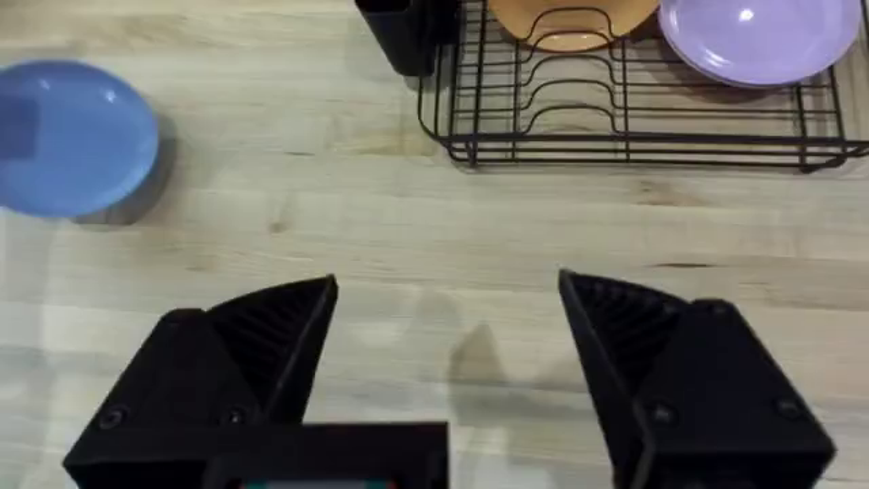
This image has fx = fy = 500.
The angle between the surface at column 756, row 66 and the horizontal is 22 deg.
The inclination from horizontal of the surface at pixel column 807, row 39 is 19 deg.
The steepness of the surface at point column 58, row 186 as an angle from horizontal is 27 deg.
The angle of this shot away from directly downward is 16 deg.
